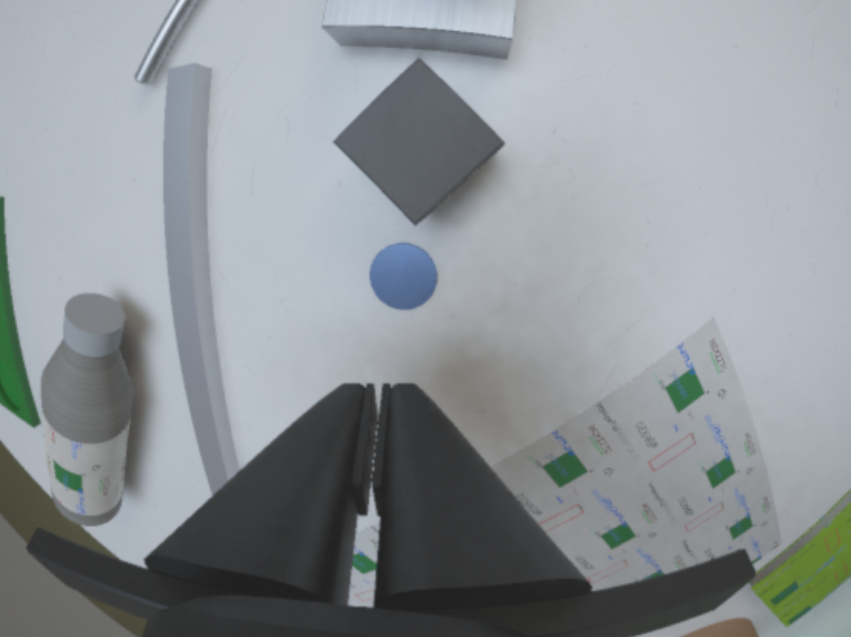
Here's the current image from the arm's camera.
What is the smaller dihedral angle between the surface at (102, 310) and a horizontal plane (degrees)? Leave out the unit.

90

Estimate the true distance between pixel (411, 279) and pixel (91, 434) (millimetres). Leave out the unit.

168

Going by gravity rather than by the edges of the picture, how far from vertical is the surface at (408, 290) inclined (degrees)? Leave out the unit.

90

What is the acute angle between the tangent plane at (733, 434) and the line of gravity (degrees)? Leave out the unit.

90

